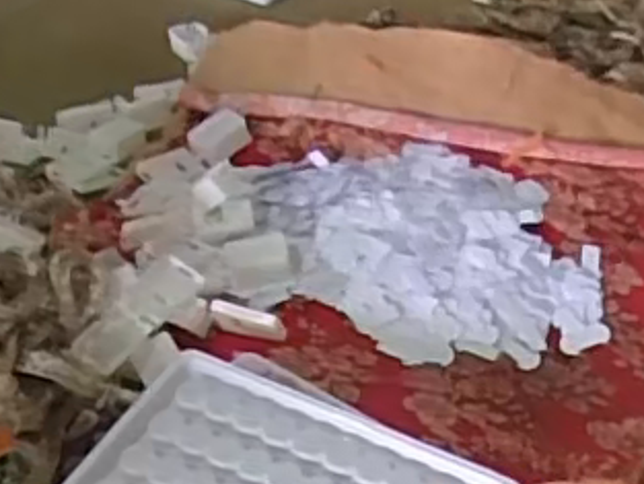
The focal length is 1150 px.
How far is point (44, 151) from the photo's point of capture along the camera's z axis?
1.814ft

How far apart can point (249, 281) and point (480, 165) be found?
0.120 m

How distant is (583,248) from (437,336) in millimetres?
76

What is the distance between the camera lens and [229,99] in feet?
1.793

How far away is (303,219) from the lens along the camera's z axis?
1.588ft

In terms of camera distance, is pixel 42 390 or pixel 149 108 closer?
pixel 42 390

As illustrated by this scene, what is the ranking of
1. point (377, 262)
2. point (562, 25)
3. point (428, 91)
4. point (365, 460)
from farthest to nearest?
point (562, 25) > point (428, 91) > point (377, 262) > point (365, 460)

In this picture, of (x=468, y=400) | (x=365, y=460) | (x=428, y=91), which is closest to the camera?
(x=365, y=460)

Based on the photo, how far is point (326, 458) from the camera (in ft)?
1.220

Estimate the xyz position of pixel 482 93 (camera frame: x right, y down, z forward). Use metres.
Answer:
(0.072, -0.066, 0.518)

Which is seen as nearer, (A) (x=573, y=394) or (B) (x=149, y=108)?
(A) (x=573, y=394)

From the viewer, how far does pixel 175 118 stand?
0.556m

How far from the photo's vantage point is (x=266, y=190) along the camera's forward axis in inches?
19.71

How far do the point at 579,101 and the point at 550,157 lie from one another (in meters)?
0.032

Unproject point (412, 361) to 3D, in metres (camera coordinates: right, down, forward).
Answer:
(0.034, 0.044, 0.426)

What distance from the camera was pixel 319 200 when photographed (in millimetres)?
489

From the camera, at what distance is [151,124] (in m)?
0.570

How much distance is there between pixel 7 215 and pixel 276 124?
14.3 cm

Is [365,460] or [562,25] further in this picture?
[562,25]

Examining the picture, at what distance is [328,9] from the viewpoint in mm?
704

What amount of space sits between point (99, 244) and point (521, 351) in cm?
18.1

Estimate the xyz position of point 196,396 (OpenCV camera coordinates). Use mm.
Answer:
(-43, 53, 395)

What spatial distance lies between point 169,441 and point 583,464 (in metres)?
0.139
